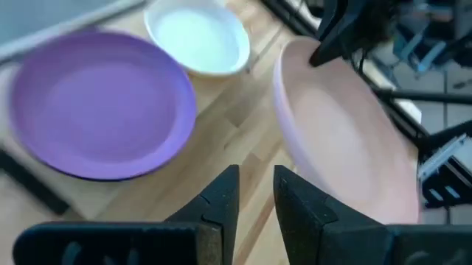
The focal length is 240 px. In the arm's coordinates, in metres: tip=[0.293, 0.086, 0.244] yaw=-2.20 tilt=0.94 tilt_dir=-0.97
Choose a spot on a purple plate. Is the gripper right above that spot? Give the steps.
Purple plate: pixel (104, 106)
Where the gripper would land: (164, 236)
Error right in the image ≈ -0.108 m
Error up in the image ≈ 0.147 m
Image right, in the arm's axes = (cos(yaw), sin(yaw)) = (cos(-2.20), sin(-2.20)) = (-0.589, -0.808)
Image up, in the arm's axes = (-sin(yaw), cos(yaw)) = (0.808, -0.589)
Move = error right × image right + error up × image up = -0.108 × (-0.589, -0.808) + 0.147 × (0.808, -0.589) = (0.182, 0.001) m
New position = tip + move = (0.293, 0.086) + (0.182, 0.001) = (0.475, 0.087) m
Length of the move = √(0.182² + 0.001²) = 0.182 m
Lined up (within 0.02 m)? 0.182 ≥ 0.02, so no
